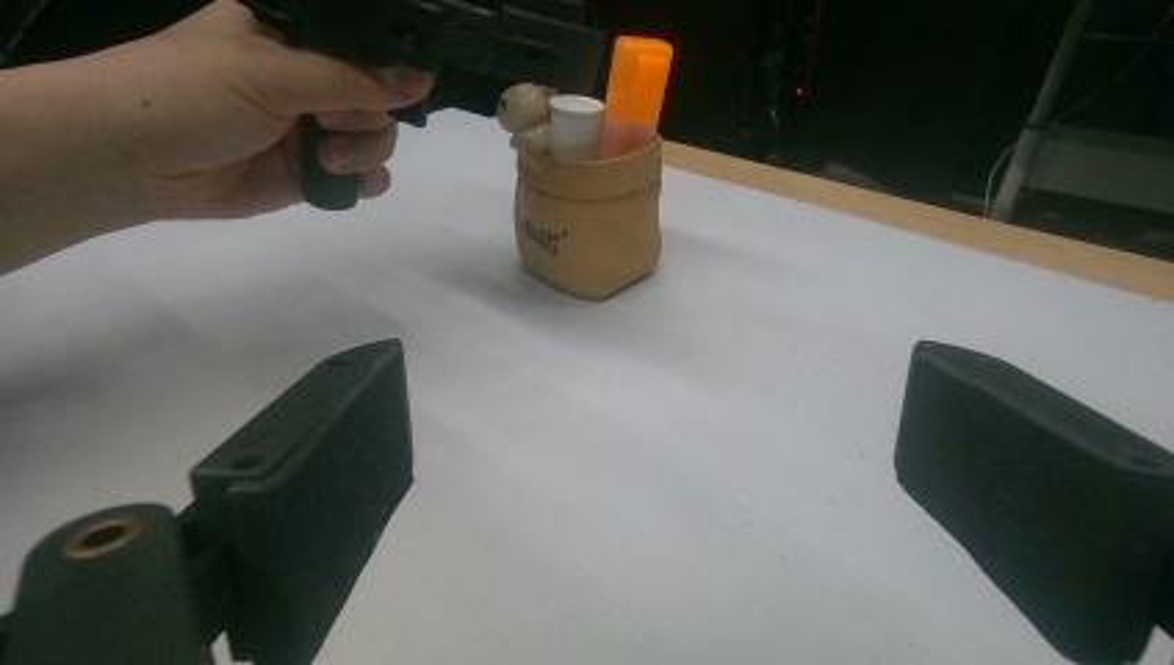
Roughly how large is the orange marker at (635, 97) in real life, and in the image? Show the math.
Real span ~ 5.2 cm
Endpoints: (627, 154), (644, 39)
Span in the image = sqrt((644 - 627)**2 + (154 - 39)**2) = 116 px
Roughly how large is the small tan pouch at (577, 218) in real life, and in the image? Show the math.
Real span ~ 7.6 cm
Endpoints: (516, 218), (657, 218)
Span in the image = 657 - 516 = 141 px
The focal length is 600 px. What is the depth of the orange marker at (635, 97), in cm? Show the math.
Depth = focal length * real span / span in the image = 600 * 5.2 / 116 = 26.9 cm
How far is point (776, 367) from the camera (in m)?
0.276
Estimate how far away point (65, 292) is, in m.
0.350
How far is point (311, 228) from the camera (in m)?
0.413
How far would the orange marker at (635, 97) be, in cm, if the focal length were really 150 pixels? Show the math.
Depth = focal length * real span / span in the image = 150 * 5.2 / 116 = 6.7 cm
